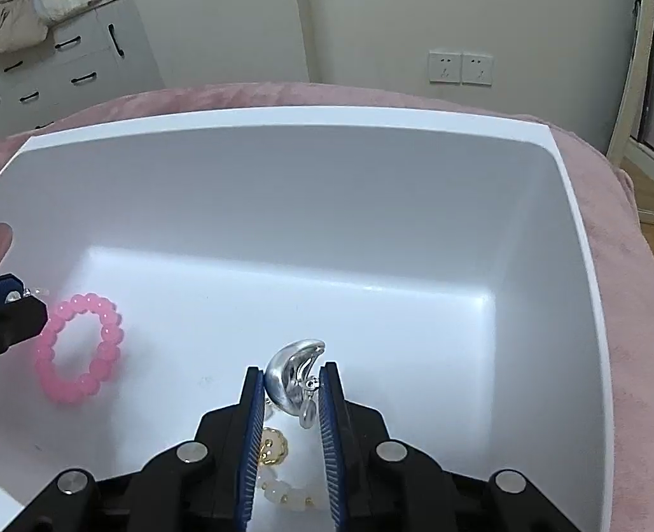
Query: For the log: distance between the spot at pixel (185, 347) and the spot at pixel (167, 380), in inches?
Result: 0.8
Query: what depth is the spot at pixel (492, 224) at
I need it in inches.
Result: 6.5
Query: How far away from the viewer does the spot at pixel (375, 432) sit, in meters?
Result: 0.086
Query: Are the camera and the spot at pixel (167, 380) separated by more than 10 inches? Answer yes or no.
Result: No
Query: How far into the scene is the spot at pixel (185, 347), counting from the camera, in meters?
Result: 0.203
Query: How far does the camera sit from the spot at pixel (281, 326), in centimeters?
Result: 20.6
